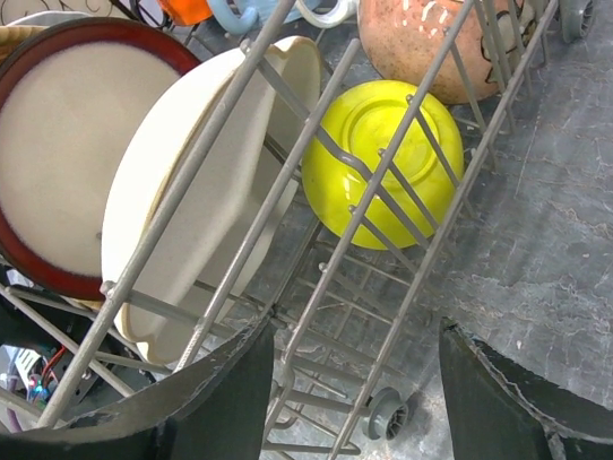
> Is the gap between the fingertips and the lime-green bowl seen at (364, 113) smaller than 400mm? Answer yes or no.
yes
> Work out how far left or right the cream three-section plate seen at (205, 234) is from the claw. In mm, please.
Looks like 85mm left.
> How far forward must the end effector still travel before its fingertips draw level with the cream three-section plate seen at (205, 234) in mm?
About 107mm along the axis.
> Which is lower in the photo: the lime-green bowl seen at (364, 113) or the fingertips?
The fingertips are lower in the photo.
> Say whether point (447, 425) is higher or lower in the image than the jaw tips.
Point (447, 425) is lower in the image.
